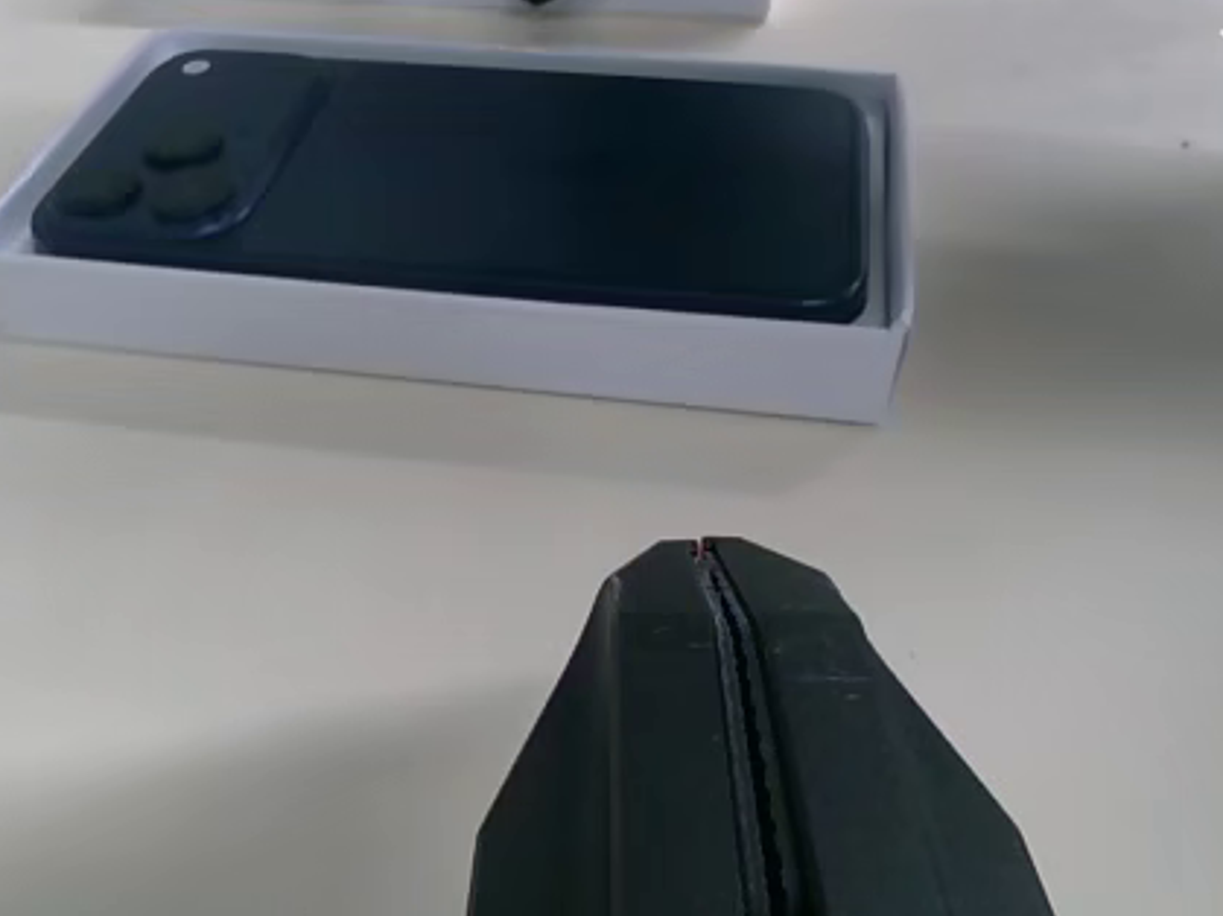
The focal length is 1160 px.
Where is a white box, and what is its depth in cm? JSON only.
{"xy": [538, 342], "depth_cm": 19.6}
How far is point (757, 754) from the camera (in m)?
0.07
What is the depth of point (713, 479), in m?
0.19
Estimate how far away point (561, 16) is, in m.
0.30
